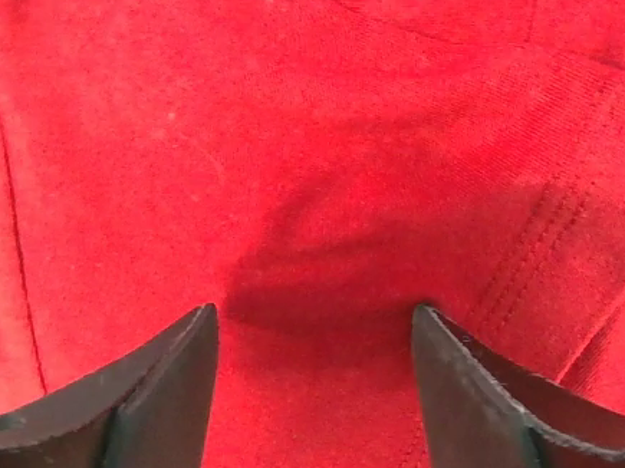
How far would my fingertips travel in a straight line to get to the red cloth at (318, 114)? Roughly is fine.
5 cm
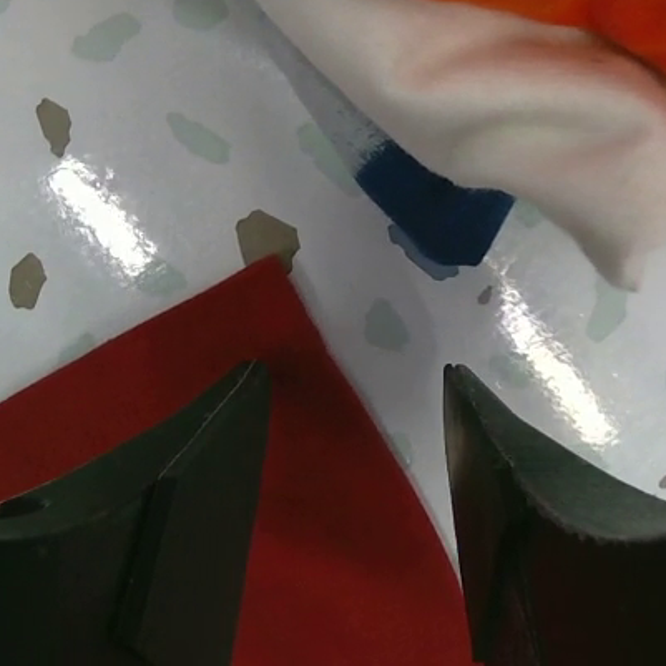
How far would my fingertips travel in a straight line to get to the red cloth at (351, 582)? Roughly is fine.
6 cm
